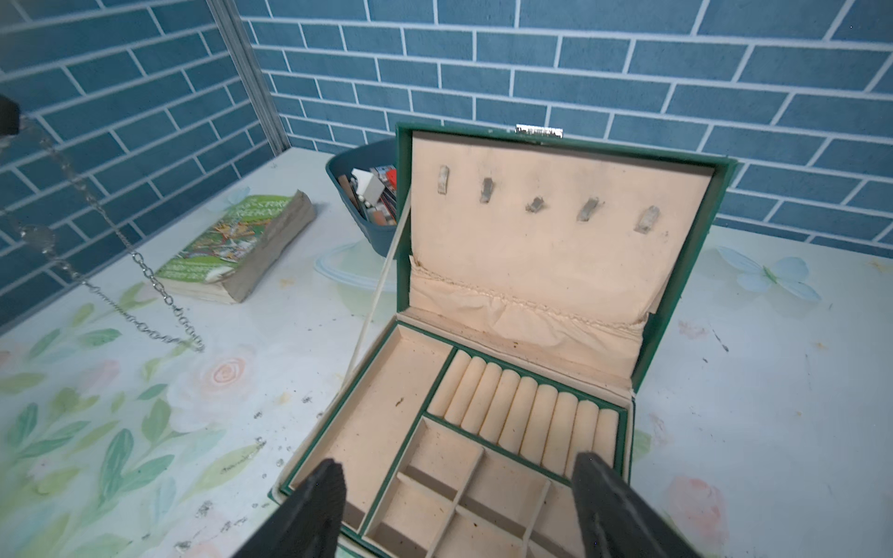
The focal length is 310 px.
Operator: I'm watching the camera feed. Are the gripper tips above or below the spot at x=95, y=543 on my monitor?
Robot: above
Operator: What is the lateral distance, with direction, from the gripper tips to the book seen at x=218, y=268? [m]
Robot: left 0.30 m
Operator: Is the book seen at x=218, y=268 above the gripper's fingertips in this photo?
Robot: yes
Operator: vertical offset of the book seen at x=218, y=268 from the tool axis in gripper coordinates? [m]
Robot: down 0.07 m
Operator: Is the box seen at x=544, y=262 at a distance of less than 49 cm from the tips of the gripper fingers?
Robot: yes
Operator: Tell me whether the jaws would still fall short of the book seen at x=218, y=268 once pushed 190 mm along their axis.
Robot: yes
